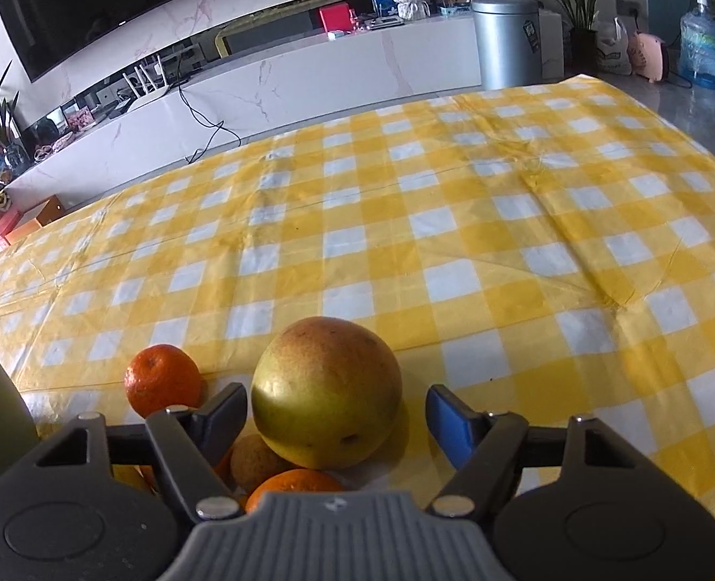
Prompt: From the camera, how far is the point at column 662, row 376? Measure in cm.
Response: 15.4 cm.

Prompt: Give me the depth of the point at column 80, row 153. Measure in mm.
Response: 1459 mm.

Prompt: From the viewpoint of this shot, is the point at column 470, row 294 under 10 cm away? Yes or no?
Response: No.

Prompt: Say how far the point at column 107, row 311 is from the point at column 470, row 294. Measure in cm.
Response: 27.8 cm.

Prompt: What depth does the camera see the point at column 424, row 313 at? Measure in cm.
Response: 21.8 cm.

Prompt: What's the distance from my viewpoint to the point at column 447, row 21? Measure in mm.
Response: 1280 mm.

